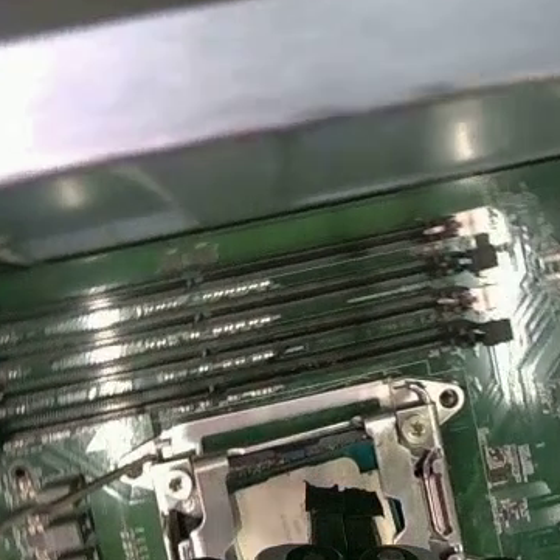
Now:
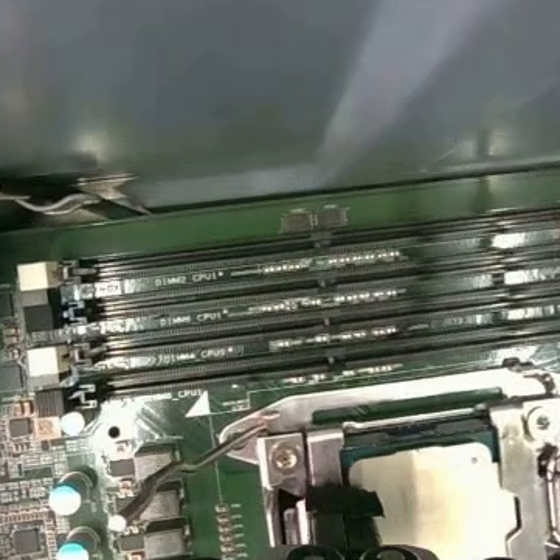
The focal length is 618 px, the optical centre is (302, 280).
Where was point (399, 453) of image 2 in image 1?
[281, 471]
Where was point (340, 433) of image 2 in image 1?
[224, 460]
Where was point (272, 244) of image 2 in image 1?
[148, 285]
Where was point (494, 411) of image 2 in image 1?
[368, 422]
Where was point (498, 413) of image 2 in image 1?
[373, 423]
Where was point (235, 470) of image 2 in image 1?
[135, 497]
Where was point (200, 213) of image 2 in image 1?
[80, 263]
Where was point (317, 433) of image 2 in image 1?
[204, 457]
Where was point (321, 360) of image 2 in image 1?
[203, 389]
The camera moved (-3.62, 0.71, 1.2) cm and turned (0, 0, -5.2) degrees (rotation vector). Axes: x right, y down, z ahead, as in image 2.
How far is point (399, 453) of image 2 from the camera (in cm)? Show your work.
Same point in image 1: (281, 471)
Lens distortion: small
Corrected for the turn = (281, 471) rotated by (0, 0, 5.2) degrees = (264, 468)
Disparity in x = 264 − 399 = -135 px
Pixels from centre = 264 − 302 = -38 px
Depth = (focal length × move right − pixels from centre × move ahead) ÷ disparity = (618 × (-3.62) − (-38) × 1.2) ÷ (-135) = (-2237.16 − (-45.6)) ÷ (-135) = -2191.56 ÷ (-135) = 16.2 cm
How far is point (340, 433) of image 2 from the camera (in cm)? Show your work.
Same point in image 1: (224, 460)
Lens distortion: small
Corrected for the turn = (224, 460) rotated by (0, 0, 5.2) degrees = (208, 452)
Disparity in x = 208 − 340 = -132 px
Pixels from centre = 208 − 302 = -94 px
Depth = (focal length × move right − pixels from centre × move ahead) ÷ disparity = (618 × (-3.62) − (-94) × 1.2) ÷ (-132) = (-2237.16 − (-112.8)) ÷ (-132) = -2124.36 ÷ (-132) = 16.1 cm
